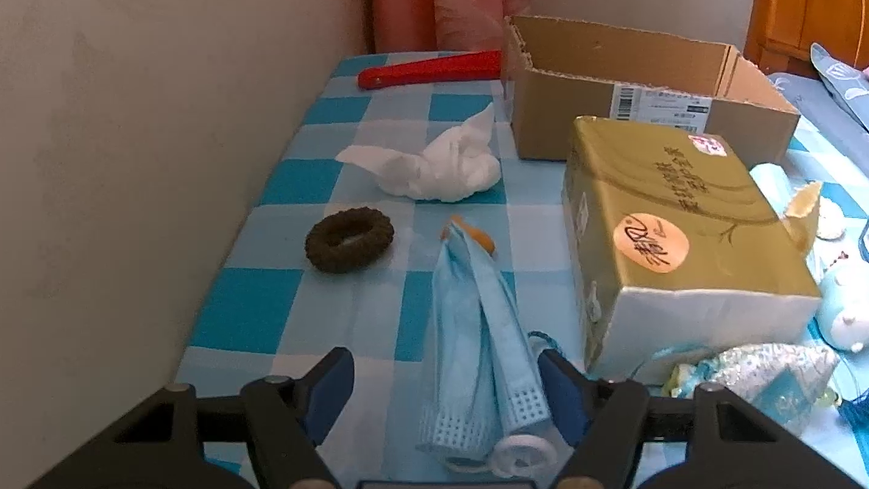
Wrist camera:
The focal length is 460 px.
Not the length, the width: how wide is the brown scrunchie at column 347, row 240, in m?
0.047
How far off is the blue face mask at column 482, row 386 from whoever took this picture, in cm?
12.5
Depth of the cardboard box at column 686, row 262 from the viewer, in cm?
14.6
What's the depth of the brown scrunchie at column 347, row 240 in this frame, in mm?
237
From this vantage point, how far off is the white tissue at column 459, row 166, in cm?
25.8
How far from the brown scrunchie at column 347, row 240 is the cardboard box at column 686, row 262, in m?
0.165
